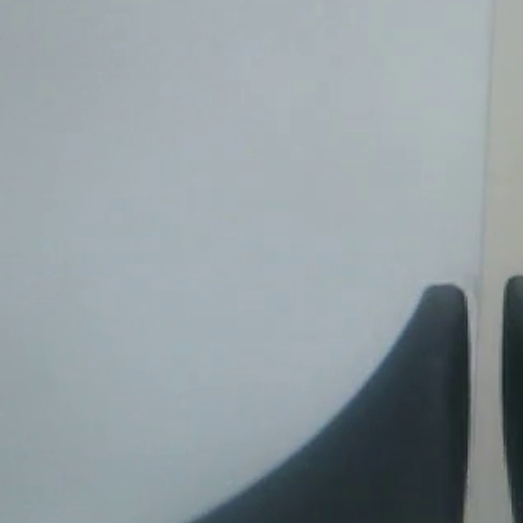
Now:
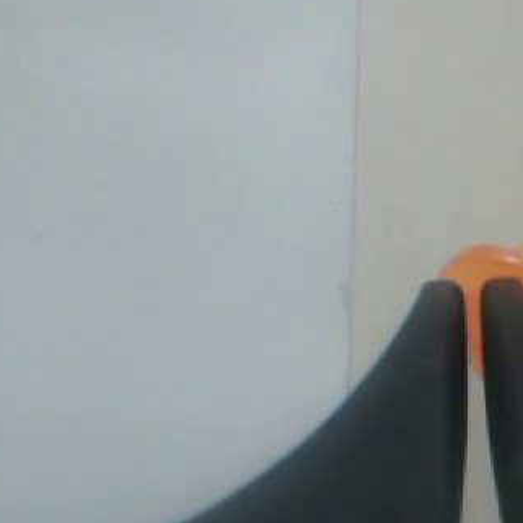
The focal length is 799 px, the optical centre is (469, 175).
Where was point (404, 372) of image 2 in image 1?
on the gripper
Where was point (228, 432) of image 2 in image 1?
hidden
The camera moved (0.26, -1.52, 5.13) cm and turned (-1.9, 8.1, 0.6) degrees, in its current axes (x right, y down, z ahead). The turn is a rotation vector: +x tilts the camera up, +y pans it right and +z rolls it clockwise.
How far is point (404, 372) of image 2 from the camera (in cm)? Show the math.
Same point in image 1: it moves with the camera, so can't triangulate
Depth by eye ≈ 9.1 cm
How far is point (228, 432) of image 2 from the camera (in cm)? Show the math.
Same point in image 1: hidden, so can't triangulate
Depth by eye ≈ 43.6 cm
